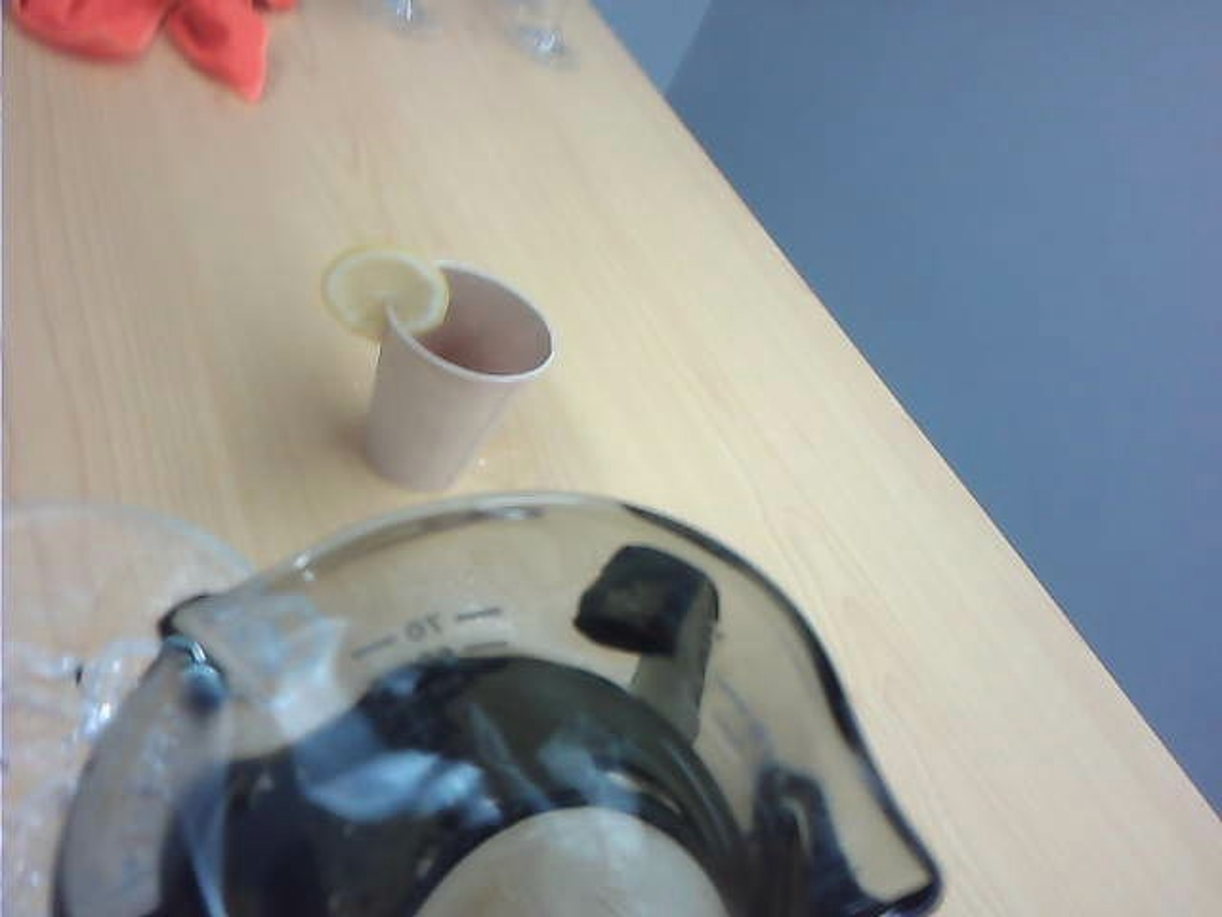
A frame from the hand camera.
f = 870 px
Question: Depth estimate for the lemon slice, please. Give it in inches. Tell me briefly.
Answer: The depth at the lemon slice is 13.9 in.

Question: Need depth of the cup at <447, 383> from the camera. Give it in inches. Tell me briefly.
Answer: The depth at the cup at <447, 383> is 14.2 in.

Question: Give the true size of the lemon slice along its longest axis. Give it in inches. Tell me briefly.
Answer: Lengthwise, the lemon slice comes in at around 1.9 in.

